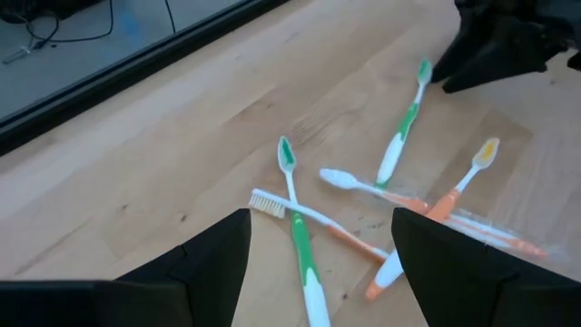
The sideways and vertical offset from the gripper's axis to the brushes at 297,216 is 0.7 centimeters left and 6.3 centimeters down.
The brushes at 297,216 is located 12.9 centimeters from the end effector's fingertips.
